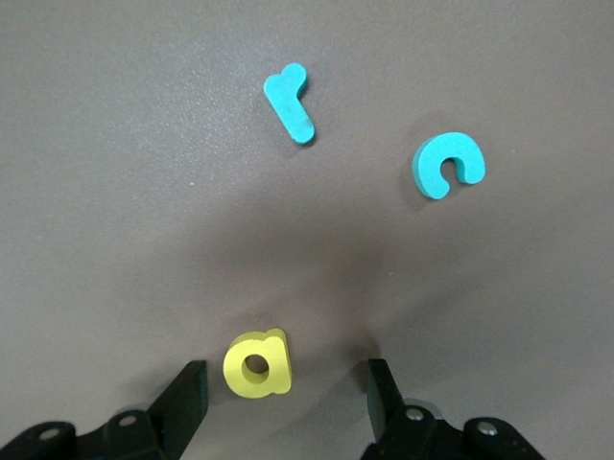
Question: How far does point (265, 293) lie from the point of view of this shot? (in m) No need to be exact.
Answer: roughly 0.14 m

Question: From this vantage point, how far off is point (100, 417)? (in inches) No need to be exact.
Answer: roughly 6 in

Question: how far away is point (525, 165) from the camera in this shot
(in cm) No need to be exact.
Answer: roughly 14 cm

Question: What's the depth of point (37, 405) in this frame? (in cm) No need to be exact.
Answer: roughly 14 cm

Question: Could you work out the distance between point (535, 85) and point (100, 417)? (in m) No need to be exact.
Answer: roughly 0.21 m

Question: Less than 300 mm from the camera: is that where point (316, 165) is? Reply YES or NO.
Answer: YES

